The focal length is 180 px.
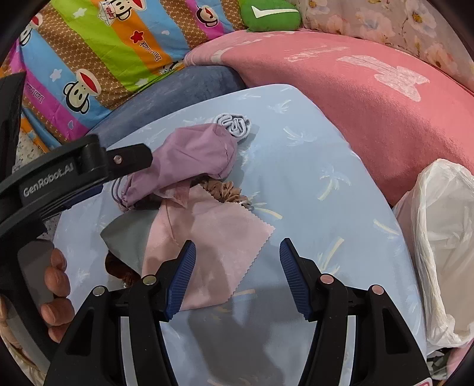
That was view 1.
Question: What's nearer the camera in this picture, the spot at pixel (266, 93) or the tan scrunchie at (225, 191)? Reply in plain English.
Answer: Closer: the tan scrunchie at (225, 191)

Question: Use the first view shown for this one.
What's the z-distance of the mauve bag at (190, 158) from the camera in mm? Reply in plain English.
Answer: I'd say 153 mm.

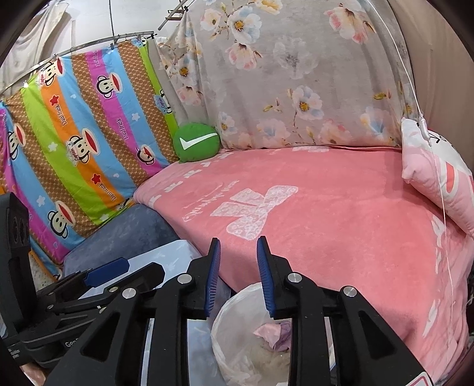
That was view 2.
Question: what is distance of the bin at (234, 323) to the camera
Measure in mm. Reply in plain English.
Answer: The depth is 349 mm.

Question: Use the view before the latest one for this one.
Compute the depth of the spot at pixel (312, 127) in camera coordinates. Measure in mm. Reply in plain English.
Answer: The camera is 237 mm from the spot at pixel (312, 127).

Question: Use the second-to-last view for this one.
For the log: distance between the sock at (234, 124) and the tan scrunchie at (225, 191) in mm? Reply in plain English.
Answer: Somewhere around 88 mm.

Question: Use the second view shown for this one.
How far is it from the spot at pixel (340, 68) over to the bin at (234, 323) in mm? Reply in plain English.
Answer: Straight line: 937 mm.

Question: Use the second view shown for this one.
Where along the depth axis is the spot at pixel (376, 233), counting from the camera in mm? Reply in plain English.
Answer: The camera is 333 mm from the spot at pixel (376, 233).

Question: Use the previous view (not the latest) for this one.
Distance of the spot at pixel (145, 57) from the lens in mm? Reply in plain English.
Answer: It's about 591 mm away.

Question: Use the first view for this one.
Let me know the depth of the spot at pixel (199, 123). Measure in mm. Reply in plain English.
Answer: It's about 315 mm away.

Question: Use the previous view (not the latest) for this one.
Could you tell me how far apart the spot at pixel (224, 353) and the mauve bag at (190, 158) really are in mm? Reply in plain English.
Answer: I'd say 173 mm.

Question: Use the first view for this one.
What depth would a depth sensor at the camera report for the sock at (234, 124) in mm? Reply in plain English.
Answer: 215 mm from the camera.

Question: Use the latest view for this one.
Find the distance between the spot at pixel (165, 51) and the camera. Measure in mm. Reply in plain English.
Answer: Estimated at 887 mm.

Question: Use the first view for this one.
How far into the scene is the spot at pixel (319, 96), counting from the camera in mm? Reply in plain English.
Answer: Looks like 320 mm.

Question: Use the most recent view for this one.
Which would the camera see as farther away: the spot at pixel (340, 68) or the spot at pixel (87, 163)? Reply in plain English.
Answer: I'd go with the spot at pixel (87, 163).

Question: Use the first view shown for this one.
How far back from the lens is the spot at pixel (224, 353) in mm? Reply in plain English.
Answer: Looks like 116 mm.

